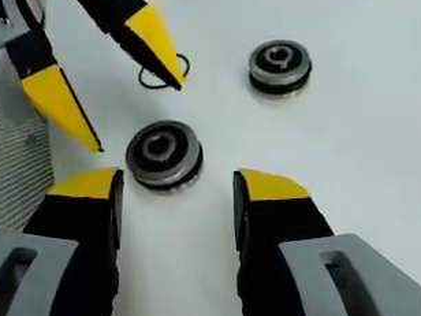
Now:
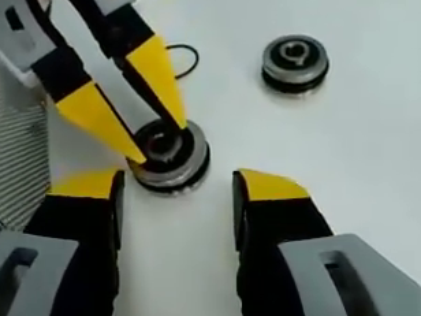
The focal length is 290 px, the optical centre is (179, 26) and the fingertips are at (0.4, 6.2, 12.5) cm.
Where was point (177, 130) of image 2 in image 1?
[171, 132]
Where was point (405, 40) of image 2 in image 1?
[387, 39]
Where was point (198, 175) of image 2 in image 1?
[192, 174]
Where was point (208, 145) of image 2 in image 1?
[200, 145]
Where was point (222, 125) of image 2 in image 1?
[213, 126]
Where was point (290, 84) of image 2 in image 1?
[275, 86]
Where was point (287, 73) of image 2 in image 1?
[272, 76]
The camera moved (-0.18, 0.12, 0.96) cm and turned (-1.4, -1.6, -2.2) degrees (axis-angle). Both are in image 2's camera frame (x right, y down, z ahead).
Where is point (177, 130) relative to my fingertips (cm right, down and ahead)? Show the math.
Match in image 1: (171, 132)
Lens distortion: small
Corrected for the turn = (171, 132) rotated by (1.4, 1.6, 2.2) degrees = (175, 124)
Disparity in y = 124 - 130 = -6 px, too small to triangulate
Depth by eye: about 13.9 cm
Right of the camera: about -0.1 cm
Down from the camera: about 5.2 cm
Offset = (right, down, depth) - fingertips = (-0.1, 5.2, 13.9) - (0.4, 6.2, 12.5) = (-0.5, -1.0, 1.4) cm
Is that point where the fingertips would close? maybe
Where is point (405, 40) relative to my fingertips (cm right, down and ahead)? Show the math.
Match in image 1: (387, 39)
Lens distortion: too large to triangulate
Depth by eye: about 16.3 cm
Right of the camera: about 16.4 cm
Down from the camera: about 1.0 cm
Offset = (right, down, depth) - fingertips = (16.4, 1.0, 16.3) - (0.4, 6.2, 12.5) = (16.0, -5.2, 3.8) cm
Is that point where the fingertips would close? no
